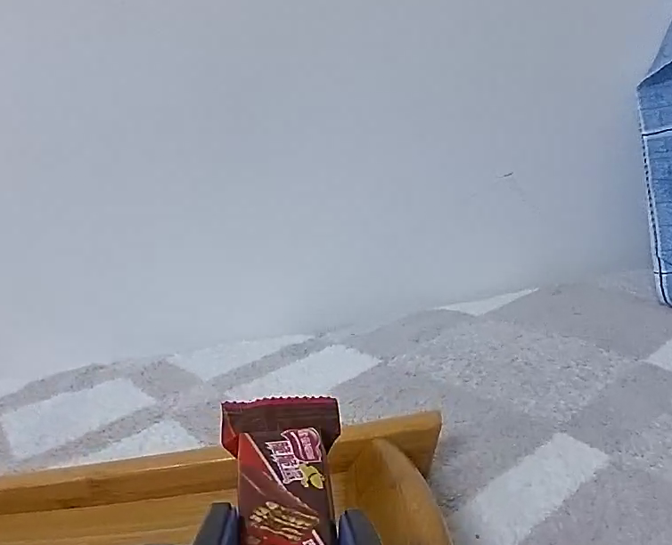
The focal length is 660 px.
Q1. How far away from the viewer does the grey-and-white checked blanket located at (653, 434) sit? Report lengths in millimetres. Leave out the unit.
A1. 273

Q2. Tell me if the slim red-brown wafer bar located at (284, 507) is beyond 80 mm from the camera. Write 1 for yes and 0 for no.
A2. 1

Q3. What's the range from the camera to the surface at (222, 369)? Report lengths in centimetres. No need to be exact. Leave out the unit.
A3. 44

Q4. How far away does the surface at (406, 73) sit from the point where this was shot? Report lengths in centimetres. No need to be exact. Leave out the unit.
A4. 44

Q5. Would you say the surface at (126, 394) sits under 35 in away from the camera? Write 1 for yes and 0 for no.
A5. 1

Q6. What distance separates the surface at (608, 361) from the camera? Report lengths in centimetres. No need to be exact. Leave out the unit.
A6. 34

